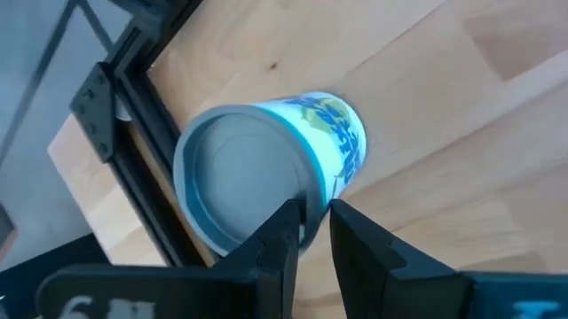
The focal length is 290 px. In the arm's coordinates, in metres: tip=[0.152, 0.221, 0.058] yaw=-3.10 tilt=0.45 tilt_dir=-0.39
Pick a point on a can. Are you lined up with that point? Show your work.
Can: pixel (269, 151)
Where the gripper would land: (313, 212)
Gap right in the image ≈ -0.018 m
Gap up in the image ≈ 0.023 m
Image right, in the arm's axes = (cos(yaw), sin(yaw)) = (cos(-3.10), sin(-3.10)) = (-0.999, -0.042)
Image up, in the arm's axes = (-sin(yaw), cos(yaw)) = (0.042, -0.999)
Move = gap right × image right + gap up × image up = -0.018 × (-0.999, -0.042) + 0.023 × (0.042, -0.999) = (0.019, -0.022) m
New position = tip + move = (0.152, 0.221) + (0.019, -0.022) = (0.171, 0.199) m
Distance to move = √(0.019² + (-0.022)²) = 0.029 m
Lined up (within 0.02 m)? 0.029 ≥ 0.02, so no
